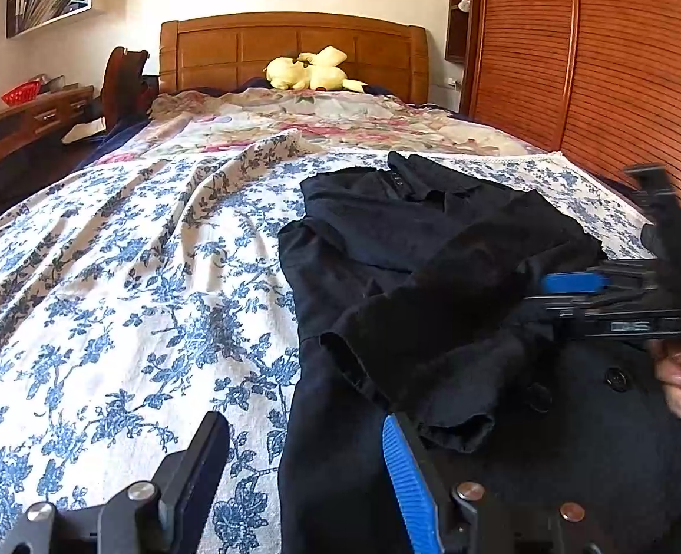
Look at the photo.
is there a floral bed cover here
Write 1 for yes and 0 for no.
1
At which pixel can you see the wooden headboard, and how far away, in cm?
x=294, y=42, 163.4 cm
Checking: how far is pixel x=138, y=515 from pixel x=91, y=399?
Looks like 16.1 cm.
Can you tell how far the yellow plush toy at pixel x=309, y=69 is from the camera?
158.6 cm or so.
